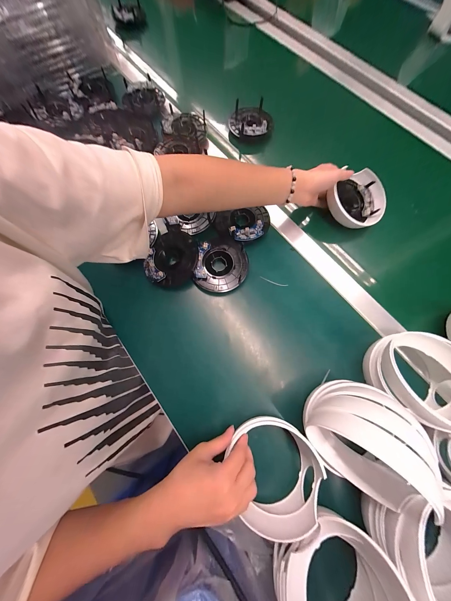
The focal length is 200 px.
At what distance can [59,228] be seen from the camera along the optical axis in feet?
0.621

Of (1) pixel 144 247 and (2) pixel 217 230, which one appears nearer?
(1) pixel 144 247

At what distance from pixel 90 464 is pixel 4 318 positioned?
15.4 centimetres

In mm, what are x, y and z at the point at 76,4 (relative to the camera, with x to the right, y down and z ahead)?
(-327, -649, 431)

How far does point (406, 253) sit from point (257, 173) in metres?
0.738

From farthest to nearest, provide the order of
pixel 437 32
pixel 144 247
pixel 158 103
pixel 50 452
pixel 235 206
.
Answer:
pixel 437 32, pixel 158 103, pixel 235 206, pixel 144 247, pixel 50 452

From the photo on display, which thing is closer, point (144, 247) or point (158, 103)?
point (144, 247)

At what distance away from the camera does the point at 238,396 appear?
0.324 meters

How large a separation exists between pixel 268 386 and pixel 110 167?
0.352 metres

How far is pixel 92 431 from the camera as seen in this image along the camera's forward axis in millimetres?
189

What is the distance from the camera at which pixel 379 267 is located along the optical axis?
783 mm

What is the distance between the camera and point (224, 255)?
0.352 metres

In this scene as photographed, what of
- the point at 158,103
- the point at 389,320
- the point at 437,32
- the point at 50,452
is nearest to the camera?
the point at 50,452

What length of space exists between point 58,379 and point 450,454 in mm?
454

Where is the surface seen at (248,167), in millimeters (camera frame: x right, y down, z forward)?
(31, -181, 268)

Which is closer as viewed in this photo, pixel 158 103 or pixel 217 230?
pixel 217 230

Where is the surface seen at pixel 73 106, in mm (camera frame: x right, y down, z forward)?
(-356, -456, 463)

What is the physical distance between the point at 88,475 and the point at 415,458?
29.7cm

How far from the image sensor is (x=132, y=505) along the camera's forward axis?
214 millimetres

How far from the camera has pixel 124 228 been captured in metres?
0.230

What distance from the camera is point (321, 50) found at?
0.596 metres

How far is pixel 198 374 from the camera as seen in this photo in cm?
33.9

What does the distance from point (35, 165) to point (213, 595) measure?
375 millimetres
